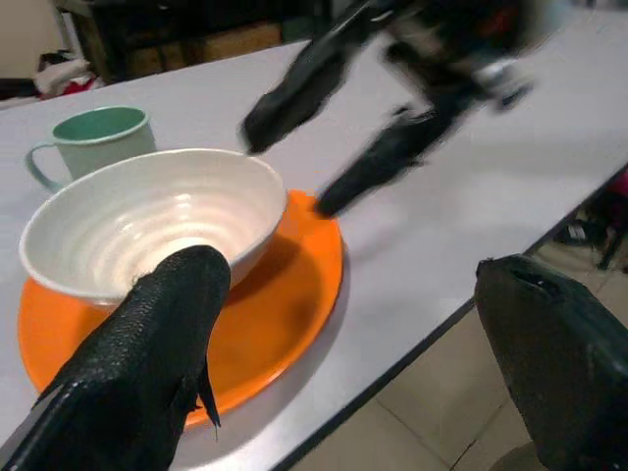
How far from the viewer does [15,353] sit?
0.245 metres

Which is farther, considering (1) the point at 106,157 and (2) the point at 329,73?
(1) the point at 106,157

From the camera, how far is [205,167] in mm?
292

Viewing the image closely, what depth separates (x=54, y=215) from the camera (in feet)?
0.789

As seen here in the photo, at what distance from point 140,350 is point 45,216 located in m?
0.223

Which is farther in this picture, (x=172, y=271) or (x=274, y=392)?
(x=274, y=392)

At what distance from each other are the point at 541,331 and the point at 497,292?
0.65 inches

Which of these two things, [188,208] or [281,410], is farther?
[188,208]

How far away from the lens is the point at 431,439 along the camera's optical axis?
2.871 ft

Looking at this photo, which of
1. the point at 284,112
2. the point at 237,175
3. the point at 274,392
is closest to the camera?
the point at 284,112

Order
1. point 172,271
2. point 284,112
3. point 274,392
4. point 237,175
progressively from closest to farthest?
point 172,271
point 284,112
point 274,392
point 237,175

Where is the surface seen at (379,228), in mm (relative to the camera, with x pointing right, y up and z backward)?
(49, 7, -340)

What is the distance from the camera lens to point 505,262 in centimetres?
9.0

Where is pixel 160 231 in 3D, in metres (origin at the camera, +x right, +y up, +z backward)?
(-0.115, 0.004, -0.286)

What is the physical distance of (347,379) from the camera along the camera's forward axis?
9.06 inches

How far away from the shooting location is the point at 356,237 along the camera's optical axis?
32.9 cm

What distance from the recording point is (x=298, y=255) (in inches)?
12.05

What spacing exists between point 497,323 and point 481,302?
0.010 metres

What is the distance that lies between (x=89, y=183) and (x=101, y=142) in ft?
0.185

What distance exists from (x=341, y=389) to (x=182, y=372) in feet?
0.556

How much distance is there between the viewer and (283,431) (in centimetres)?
20.9

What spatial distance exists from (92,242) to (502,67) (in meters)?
0.256

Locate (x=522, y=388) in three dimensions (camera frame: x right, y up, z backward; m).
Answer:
(0.041, -0.031, -0.081)
